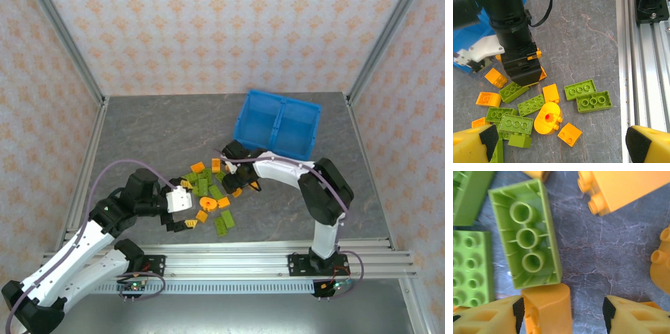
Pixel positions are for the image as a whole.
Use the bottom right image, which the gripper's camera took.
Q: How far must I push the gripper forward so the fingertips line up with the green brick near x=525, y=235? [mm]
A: about 17 mm
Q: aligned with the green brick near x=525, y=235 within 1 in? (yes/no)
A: no
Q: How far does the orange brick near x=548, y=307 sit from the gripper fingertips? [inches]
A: about 0.5 in
